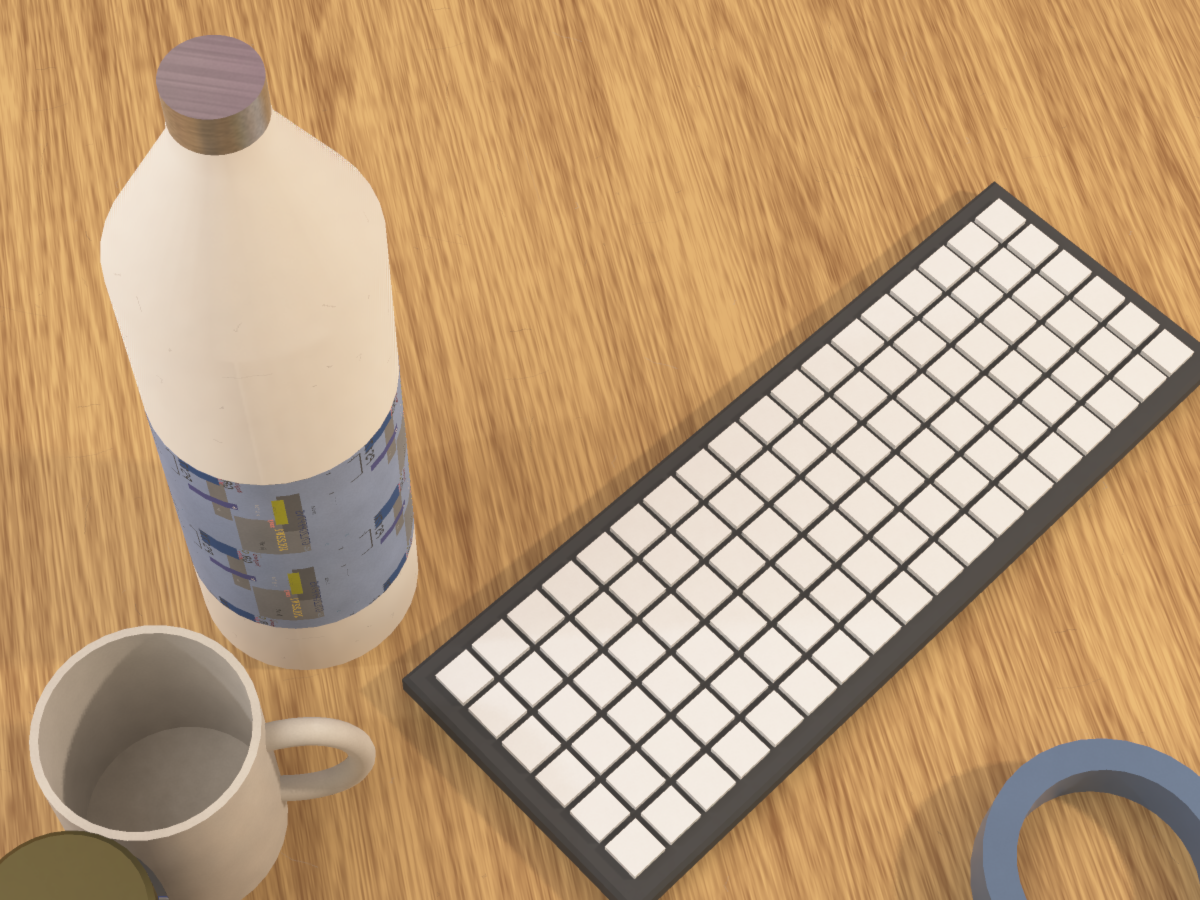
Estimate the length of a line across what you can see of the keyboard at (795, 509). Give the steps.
Real span: about 13.0 cm
Opposite edges: (710, 420), (924, 645)
Span in pixels = sqrt((924 - 710)^2 + (645 - 420)^2) = 311 px
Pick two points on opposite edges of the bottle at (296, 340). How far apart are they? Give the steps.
Real span: about 8.5 cm
Opposite edges: (139, 390), (393, 311)
Span in pixels = sqrt((393 - 139)^2 + (390 - 311)^2) = 266 px
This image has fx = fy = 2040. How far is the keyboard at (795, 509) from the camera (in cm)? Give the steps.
Depth = focal length * real span / span in pixels = 2040 * 13.0 / 311 = 85.3 cm
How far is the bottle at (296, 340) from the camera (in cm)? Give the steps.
Depth = focal length * real span / span in pixels = 2040 * 8.5 / 266 = 65.2 cm
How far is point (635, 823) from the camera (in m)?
0.769
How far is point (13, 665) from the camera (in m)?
0.810
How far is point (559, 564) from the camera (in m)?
0.825
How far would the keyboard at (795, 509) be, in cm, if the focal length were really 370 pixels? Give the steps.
Depth = focal length * real span / span in pixels = 370 * 13.0 / 311 = 15.5 cm
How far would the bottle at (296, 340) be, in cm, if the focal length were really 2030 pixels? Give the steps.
Depth = focal length * real span / span in pixels = 2030 * 8.5 / 266 = 64.9 cm
